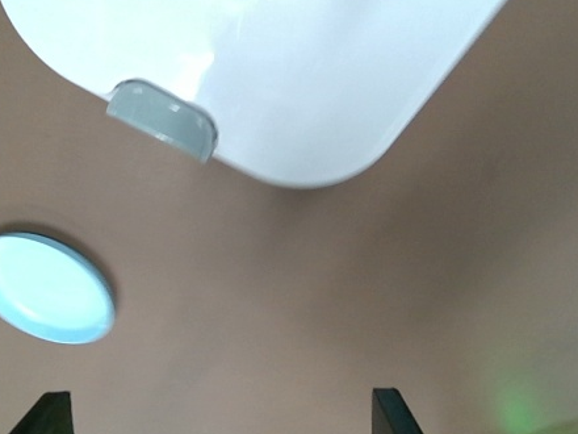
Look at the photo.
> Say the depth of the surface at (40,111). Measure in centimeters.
About 48 cm from the camera.
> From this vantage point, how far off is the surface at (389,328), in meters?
About 0.59 m from the camera.
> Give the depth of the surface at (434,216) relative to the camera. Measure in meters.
Depth: 0.49 m.
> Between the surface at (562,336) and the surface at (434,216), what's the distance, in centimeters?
Around 21 cm.
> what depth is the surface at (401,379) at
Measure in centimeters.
Looks like 64 cm.
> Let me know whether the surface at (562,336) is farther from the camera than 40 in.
No
